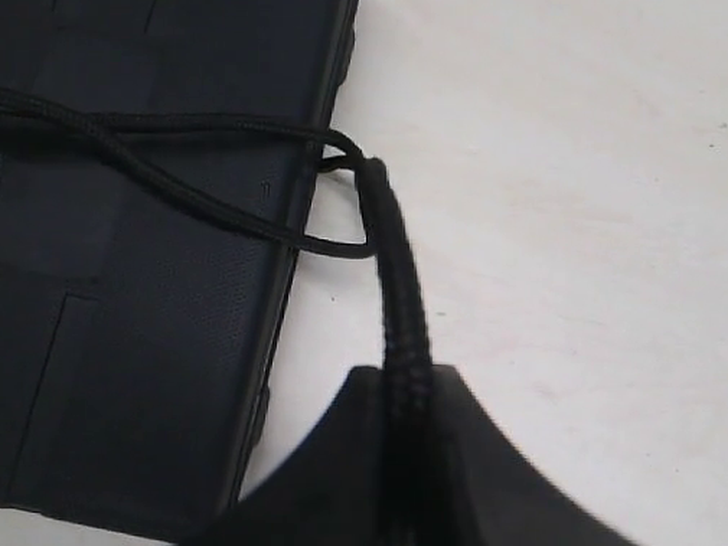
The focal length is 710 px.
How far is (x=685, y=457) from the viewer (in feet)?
1.100

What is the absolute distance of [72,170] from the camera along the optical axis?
280 mm

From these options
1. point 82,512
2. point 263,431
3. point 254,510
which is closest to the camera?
point 254,510

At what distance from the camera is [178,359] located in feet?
0.890

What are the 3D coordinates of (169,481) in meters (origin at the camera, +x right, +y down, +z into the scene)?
(-0.070, 0.076, 0.263)

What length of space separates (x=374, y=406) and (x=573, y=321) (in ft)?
0.868

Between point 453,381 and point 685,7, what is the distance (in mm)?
353

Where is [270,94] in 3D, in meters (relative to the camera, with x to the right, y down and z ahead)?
(-0.038, -0.073, 0.289)

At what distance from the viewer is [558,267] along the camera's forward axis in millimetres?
350

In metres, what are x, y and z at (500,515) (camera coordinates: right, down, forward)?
(0.014, 0.025, 0.073)

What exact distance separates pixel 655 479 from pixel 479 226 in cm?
14.4

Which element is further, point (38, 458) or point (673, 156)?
point (673, 156)

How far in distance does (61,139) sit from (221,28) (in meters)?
0.078

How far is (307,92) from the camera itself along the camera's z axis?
0.290 meters

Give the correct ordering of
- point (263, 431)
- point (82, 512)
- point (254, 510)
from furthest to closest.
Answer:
point (263, 431) > point (82, 512) > point (254, 510)

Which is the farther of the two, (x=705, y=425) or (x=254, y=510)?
(x=705, y=425)

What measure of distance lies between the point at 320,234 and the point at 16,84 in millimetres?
142

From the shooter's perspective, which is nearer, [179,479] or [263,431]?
[179,479]

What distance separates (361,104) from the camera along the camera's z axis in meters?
0.360

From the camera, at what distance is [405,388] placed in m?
0.109

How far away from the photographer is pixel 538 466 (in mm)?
331

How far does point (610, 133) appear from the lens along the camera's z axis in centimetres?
36.5

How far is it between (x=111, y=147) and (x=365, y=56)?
146 mm
